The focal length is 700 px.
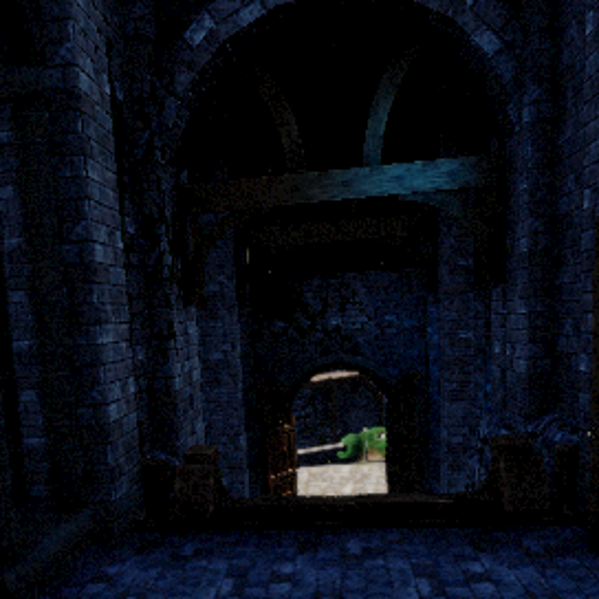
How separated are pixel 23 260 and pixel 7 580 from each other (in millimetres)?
2491

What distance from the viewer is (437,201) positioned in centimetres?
1032

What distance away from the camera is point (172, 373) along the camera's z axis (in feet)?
30.4

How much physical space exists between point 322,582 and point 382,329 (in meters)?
13.7

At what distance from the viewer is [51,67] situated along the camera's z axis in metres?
6.40

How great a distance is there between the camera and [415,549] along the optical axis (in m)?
5.97

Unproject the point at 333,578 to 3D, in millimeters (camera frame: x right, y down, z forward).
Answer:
(263, 2210, 5334)

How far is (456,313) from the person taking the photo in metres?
15.4

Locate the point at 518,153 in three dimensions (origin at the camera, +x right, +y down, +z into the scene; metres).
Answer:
(2.59, -1.66, 9.49)

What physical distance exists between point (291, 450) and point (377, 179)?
32.7 ft

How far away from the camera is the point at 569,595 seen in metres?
4.93

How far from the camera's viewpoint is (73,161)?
6.38m

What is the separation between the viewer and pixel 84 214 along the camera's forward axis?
6365 millimetres

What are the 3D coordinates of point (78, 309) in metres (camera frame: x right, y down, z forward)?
(-2.05, 0.11, 6.35)

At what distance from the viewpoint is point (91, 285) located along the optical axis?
250 inches

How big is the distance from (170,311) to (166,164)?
1.95 meters
